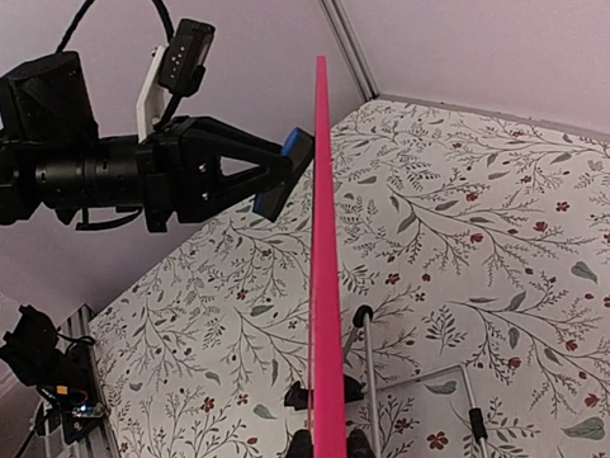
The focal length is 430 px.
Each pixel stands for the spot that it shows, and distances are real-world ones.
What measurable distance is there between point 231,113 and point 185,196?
1.700 ft

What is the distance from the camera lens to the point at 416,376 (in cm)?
36.6

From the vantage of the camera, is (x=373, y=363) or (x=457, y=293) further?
(x=457, y=293)

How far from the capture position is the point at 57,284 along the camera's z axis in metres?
0.71

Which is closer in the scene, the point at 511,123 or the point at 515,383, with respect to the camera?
the point at 515,383

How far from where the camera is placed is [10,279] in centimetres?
65.3

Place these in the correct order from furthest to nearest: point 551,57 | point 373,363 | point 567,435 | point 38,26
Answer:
point 38,26, point 551,57, point 373,363, point 567,435

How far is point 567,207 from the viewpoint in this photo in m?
0.42

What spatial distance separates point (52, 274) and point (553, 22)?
0.89 m

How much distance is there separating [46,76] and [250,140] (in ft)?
0.52

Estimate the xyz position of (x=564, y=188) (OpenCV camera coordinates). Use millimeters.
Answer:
(304, -47, 443)

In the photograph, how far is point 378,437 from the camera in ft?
1.10

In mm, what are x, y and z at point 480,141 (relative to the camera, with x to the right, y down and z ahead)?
(253, -127, 584)

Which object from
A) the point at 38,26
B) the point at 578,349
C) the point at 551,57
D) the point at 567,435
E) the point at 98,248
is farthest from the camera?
the point at 98,248

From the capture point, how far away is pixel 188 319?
578 millimetres

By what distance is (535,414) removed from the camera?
11.26 inches

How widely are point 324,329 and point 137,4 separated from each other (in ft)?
2.35

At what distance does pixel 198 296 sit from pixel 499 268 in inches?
15.96

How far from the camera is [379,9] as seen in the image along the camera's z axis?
2.322ft

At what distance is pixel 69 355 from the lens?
61.6 cm

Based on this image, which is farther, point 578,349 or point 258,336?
point 258,336

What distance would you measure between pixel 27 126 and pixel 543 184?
0.53 meters

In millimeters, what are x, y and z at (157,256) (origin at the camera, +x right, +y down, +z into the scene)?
(-281, 53, 794)
